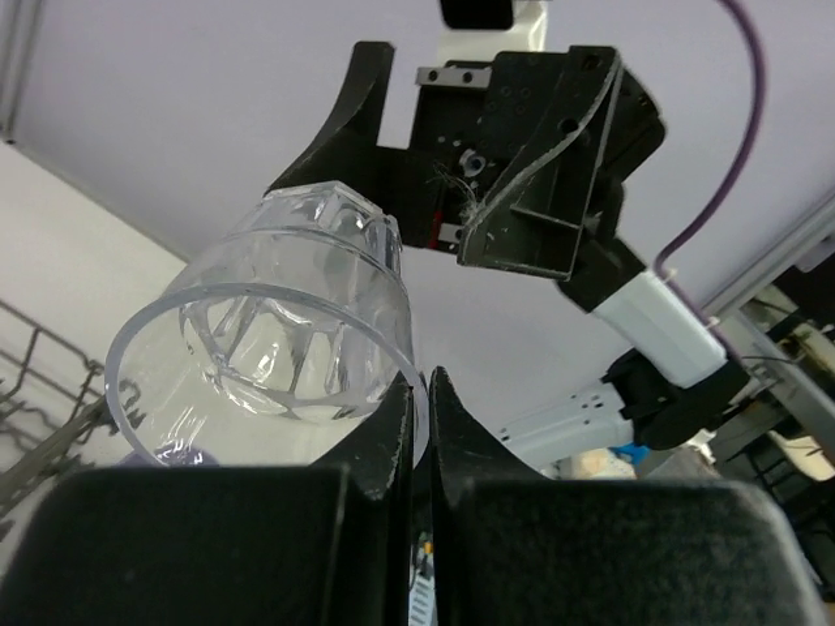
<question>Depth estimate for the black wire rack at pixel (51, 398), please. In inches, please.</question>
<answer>The z-distance from the camera to the black wire rack at pixel (51, 398) is 19.7 inches.</answer>
